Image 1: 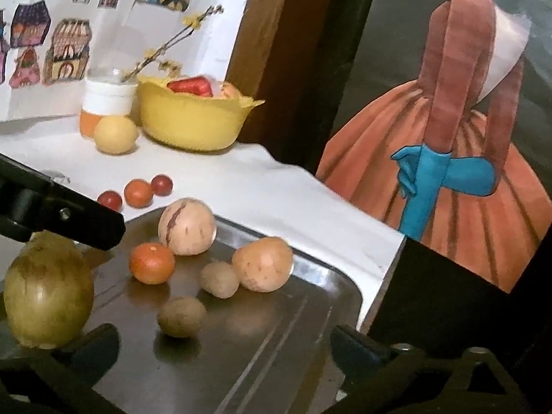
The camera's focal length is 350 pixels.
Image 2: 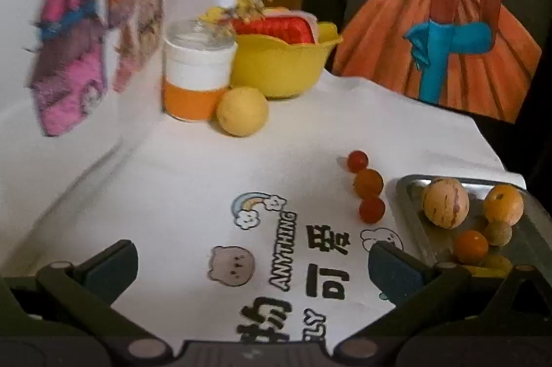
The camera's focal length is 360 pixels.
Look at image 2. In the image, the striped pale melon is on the right.
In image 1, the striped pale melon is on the left.
